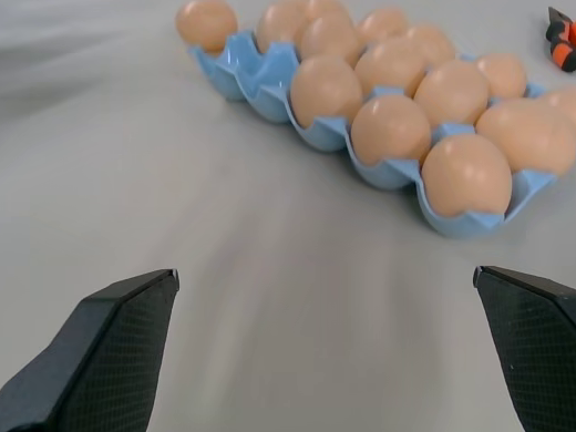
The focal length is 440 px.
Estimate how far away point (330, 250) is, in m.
0.217
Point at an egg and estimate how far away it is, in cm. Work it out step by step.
Location: (391, 126)
Endpoints: (350, 133), (429, 125)
Size in the image = sqrt((429 - 350)**2 + (133 - 125)**2) = 79 px
Physical size ~ 4.0 cm
Distance from the camera = focal length * physical size / size in the image = 440 * 4.0 / 79 = 22.3 cm
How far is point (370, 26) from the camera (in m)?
0.315
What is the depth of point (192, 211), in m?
0.232
